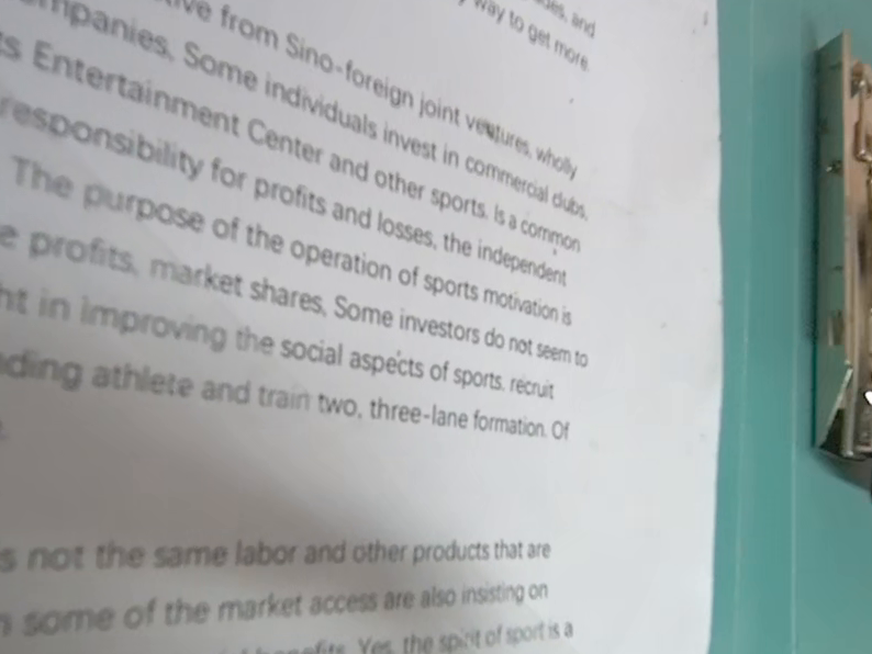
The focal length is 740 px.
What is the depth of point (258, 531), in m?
0.091
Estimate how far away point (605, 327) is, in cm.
13.1
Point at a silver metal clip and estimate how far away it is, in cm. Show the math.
Pixel: (853, 277)
Edges: (853, 459), (855, 58)
Size in pixels = √((855 − 853)² + (459 − 58)²) = 401 px
Real size ≈ 9.2 cm
Distance from the camera = focal length × real size / size in pixels = 740 × 9.2 / 401 = 17.0 cm
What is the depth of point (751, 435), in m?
0.157
